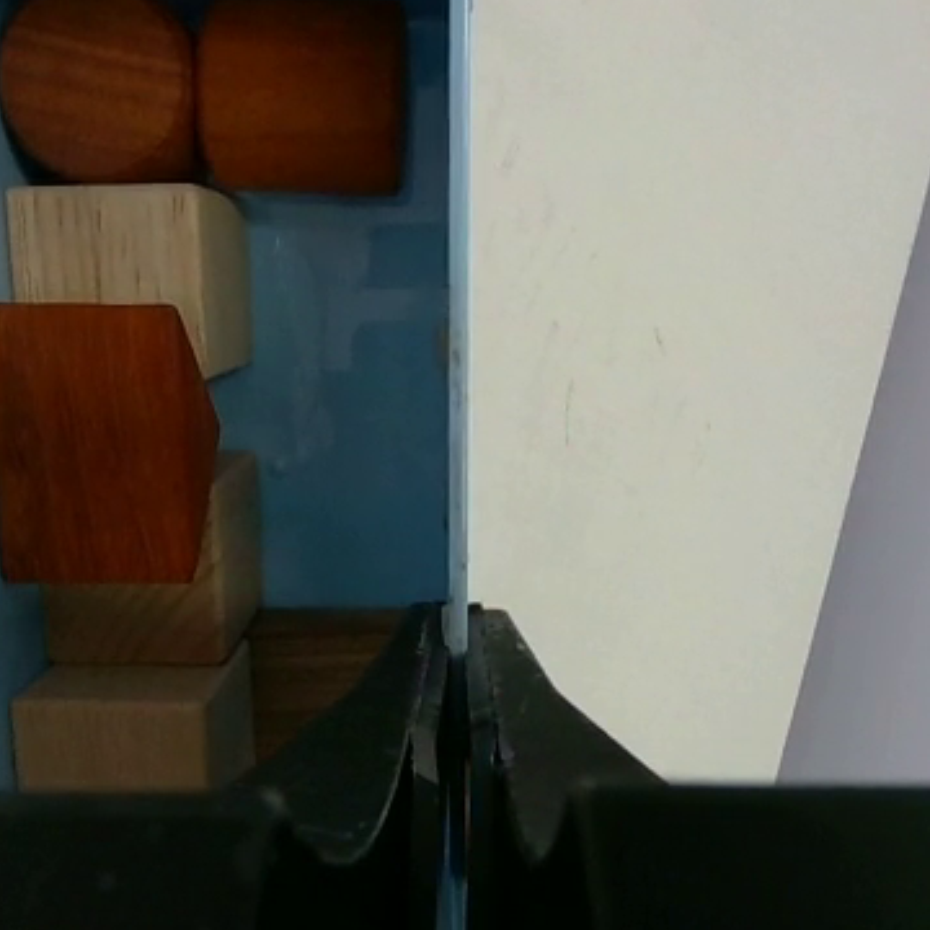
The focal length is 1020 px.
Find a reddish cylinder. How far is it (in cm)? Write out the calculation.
Location: (303, 96)
Edge pixels: (197, 95), (404, 95)
Size in pixels = 404 − 197 = 207 px
Real size ≈ 3.3 cm
Depth = focal length × real size / size in pixels = 1020 × 3.3 / 207 = 16.3 cm
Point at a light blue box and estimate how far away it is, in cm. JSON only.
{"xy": [334, 362], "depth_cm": 18.8}
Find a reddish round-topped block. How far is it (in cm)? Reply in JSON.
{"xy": [94, 78], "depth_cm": 15.7}
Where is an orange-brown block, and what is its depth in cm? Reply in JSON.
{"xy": [96, 440], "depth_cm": 15.4}
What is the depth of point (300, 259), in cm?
18.5
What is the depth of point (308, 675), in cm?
18.4
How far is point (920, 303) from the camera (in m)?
0.517
